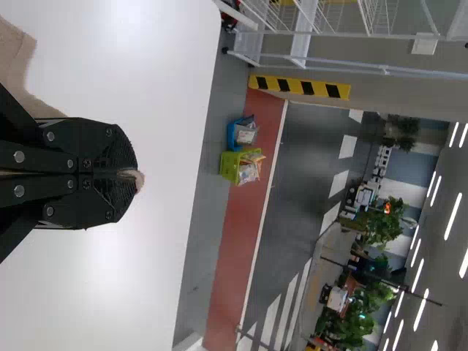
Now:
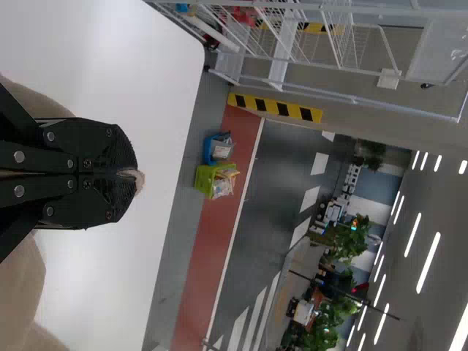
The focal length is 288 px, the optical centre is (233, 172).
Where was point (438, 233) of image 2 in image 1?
out of view
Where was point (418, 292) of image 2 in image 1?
[462, 276]
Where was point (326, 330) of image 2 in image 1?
[361, 316]
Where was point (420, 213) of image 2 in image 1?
[460, 193]
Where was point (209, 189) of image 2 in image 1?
[235, 176]
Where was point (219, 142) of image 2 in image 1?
[243, 127]
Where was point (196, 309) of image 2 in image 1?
[228, 297]
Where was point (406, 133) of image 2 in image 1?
[447, 102]
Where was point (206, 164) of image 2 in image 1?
[230, 150]
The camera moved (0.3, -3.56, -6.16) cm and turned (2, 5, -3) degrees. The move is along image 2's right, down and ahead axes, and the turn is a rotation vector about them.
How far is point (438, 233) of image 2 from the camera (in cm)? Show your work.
In image 1: out of view, so can't triangulate
Depth ≈ 539.0 cm
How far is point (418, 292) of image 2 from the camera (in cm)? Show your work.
In image 1: (462, 276)
Lens distortion: small
With the camera's turn undone = (462, 276) rotated by (-2, -5, 3) degrees = (421, 291)
Parallax in x = 421 - 418 = 3 px, too small to triangulate
Depth ≈ 549.6 cm
